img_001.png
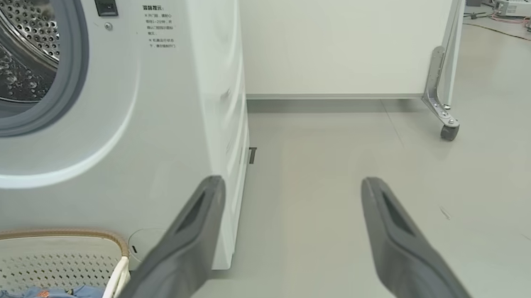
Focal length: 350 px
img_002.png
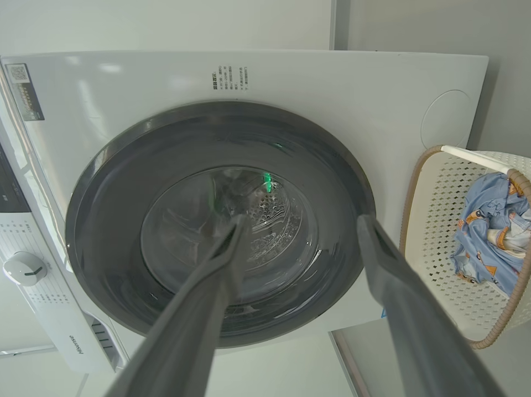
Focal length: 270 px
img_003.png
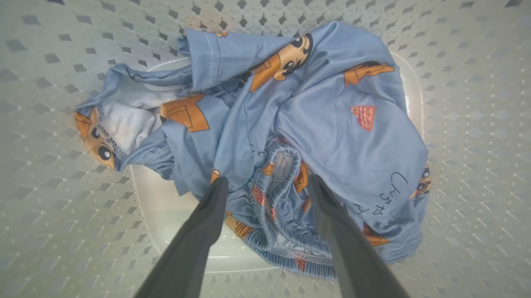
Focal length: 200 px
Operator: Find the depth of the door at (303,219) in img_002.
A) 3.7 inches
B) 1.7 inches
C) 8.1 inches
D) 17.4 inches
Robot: D
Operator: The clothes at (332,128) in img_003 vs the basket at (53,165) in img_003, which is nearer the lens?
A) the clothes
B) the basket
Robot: B
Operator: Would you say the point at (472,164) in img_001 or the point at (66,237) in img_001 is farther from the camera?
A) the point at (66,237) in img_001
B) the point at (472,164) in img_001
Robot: B
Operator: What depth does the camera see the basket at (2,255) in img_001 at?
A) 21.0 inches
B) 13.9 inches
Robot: A
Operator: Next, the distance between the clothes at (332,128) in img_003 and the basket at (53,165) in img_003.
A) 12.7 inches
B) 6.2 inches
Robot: B
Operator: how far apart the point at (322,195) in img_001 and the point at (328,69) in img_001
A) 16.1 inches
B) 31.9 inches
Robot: A
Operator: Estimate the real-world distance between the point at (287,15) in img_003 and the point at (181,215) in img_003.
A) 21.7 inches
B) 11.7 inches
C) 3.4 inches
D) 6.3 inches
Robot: D
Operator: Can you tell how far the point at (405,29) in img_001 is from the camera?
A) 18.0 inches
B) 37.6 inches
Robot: B
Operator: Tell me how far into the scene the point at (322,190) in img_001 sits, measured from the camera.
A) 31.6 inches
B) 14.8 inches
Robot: A
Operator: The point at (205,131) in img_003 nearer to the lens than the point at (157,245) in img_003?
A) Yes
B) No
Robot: A
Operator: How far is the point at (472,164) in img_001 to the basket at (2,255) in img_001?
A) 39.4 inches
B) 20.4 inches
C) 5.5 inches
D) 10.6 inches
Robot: A
